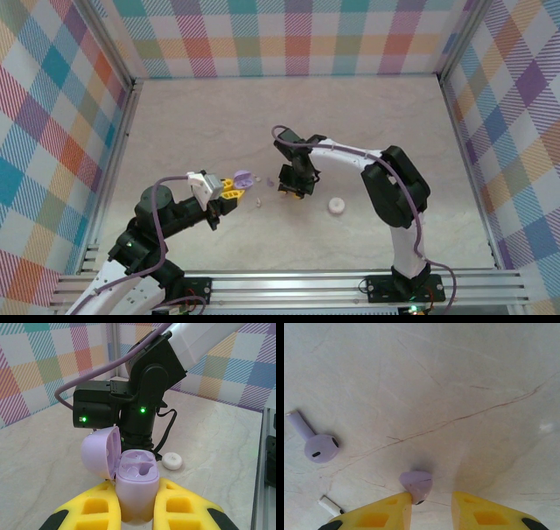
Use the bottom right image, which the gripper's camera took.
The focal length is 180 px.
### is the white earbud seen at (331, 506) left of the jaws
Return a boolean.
True

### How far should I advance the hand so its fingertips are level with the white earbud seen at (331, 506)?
Around 0.028 meters

